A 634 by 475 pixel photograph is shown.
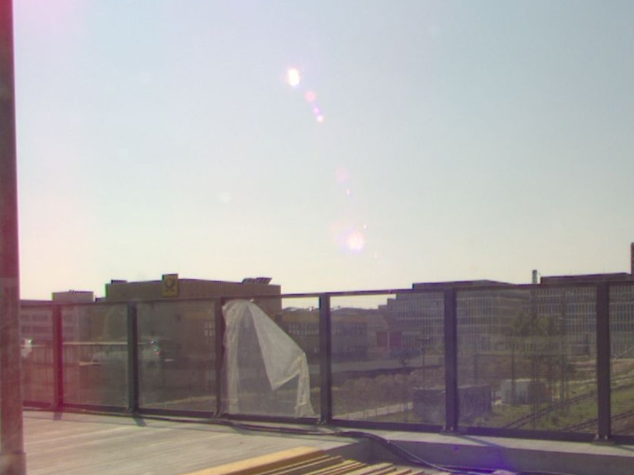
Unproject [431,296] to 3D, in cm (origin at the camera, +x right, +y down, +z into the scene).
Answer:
(150, 75, 1051)

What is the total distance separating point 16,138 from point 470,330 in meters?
5.55

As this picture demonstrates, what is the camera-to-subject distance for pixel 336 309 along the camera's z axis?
11.4 meters

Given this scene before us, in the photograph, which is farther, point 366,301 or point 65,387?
point 65,387

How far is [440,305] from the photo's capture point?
10.3 m

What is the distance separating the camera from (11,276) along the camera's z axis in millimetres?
8140

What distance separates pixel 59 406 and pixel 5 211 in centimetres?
750

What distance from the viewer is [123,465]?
8.56 meters

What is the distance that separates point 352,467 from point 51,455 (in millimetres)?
3488

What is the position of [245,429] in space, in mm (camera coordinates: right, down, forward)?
(-966, 2559, 11185)

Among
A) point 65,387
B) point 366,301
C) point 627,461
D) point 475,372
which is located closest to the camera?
point 627,461

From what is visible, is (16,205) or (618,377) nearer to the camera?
(16,205)

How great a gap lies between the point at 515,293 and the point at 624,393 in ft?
5.90

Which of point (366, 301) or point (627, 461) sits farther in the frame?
point (366, 301)

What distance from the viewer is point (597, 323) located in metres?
9.12

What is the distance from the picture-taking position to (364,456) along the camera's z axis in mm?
9721

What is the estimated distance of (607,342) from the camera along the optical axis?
895 cm

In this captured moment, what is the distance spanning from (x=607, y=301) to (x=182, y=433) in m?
5.76

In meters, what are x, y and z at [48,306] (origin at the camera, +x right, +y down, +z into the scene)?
(-4.84, 1.25, 15.41)

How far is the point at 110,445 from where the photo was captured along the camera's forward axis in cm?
1007

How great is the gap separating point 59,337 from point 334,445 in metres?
7.32

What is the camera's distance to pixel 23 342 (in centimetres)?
812

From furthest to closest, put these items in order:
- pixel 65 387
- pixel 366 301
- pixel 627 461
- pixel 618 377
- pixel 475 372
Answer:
pixel 65 387, pixel 366 301, pixel 475 372, pixel 618 377, pixel 627 461
